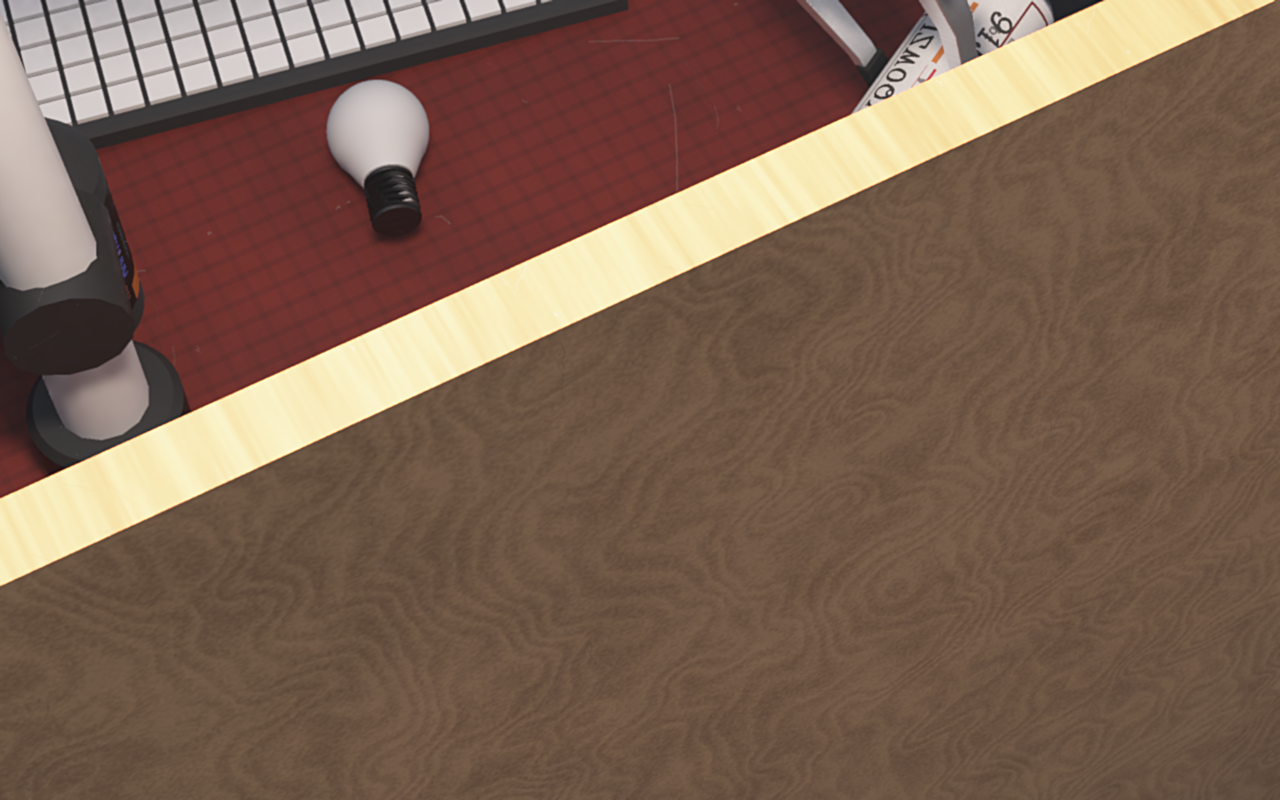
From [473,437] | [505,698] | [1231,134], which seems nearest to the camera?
[473,437]

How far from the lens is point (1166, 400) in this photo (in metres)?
0.798

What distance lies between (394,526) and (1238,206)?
0.255 metres

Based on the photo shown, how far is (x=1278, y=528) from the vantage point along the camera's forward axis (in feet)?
3.094

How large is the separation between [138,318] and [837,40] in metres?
0.368

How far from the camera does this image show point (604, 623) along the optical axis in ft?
2.377

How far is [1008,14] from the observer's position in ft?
3.923

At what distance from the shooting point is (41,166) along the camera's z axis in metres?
1.043

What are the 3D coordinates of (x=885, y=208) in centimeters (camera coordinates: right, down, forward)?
(5.9, -4.6, 62.1)

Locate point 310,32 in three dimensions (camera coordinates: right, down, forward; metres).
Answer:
(-0.172, -0.191, 1.356)

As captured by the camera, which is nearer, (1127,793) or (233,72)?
(1127,793)

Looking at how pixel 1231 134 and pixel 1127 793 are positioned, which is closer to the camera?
pixel 1231 134

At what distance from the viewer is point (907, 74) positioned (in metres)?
1.191

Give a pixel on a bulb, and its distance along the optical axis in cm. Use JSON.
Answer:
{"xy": [381, 150], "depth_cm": 128.2}

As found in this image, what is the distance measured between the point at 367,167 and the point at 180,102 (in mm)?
120

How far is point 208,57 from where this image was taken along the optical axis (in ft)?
4.422

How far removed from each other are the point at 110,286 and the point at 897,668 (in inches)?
16.61

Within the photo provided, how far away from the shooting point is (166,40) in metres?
1.357
